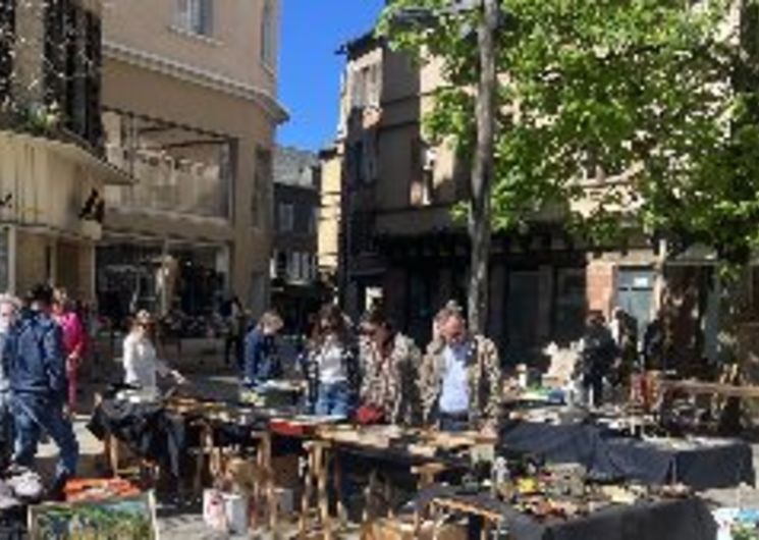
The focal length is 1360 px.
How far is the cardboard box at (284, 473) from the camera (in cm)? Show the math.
Opposite edges: (291, 454), (291, 488)
Real span ≈ 32.4 cm
Span in the image = 488 − 454 = 34 px
Distance from the camera = focal length × real span ÷ span in the image = 1360 × 32.4 ÷ 34 = 1296.0 cm
